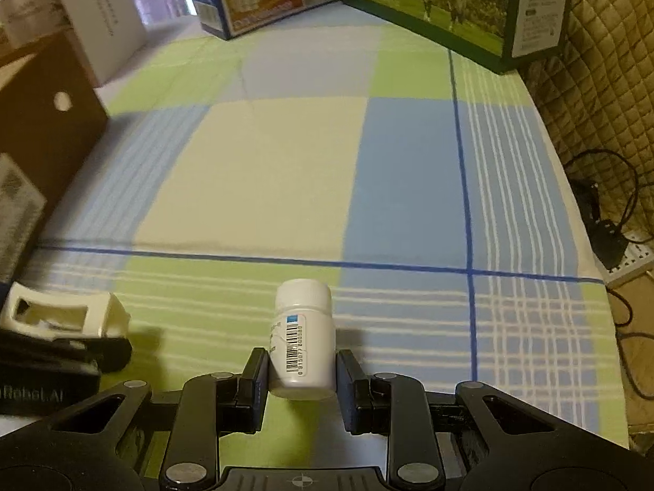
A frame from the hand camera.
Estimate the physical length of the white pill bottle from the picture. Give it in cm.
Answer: 4.5
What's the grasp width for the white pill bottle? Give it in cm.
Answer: 2.3
